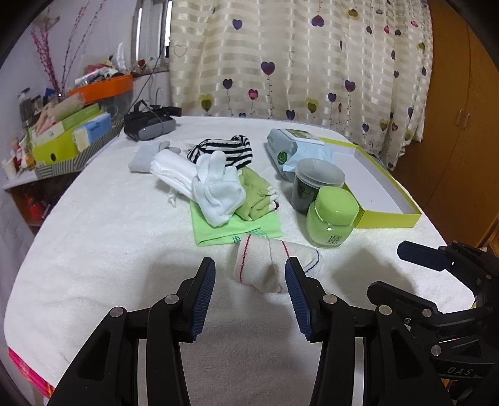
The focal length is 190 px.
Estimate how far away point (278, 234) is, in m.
0.228
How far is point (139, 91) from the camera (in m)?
0.646
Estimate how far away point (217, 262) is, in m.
0.194
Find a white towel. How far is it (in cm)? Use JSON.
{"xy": [260, 262], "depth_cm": 15.2}
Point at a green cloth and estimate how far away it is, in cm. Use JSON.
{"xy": [267, 226], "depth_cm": 23.8}
